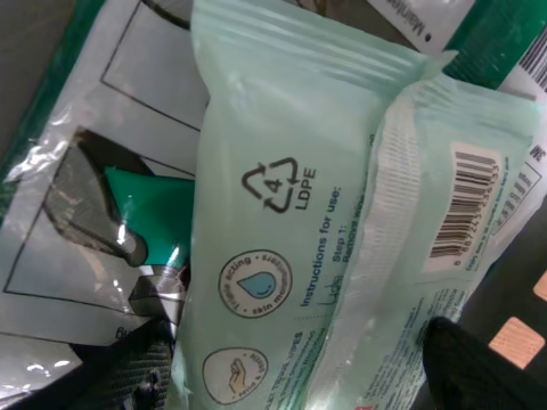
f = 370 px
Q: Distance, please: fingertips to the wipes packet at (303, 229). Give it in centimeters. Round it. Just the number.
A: 4
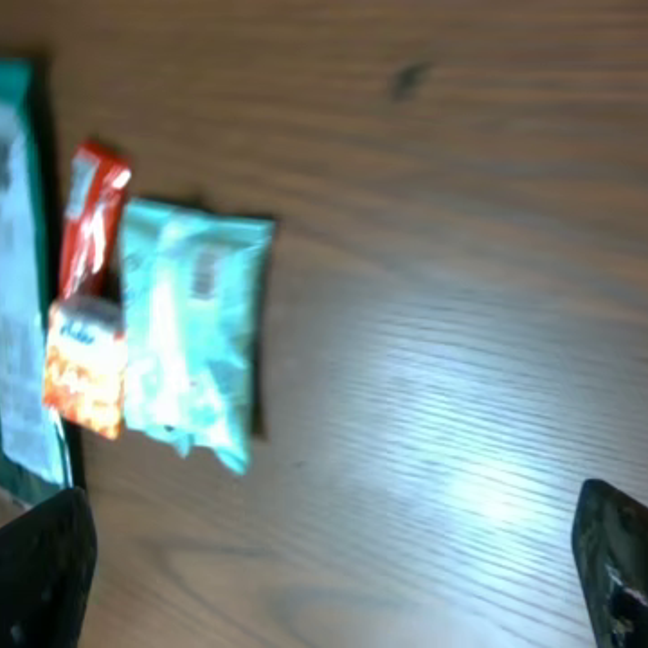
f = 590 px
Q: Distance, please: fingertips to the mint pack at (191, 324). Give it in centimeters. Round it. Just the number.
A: 21
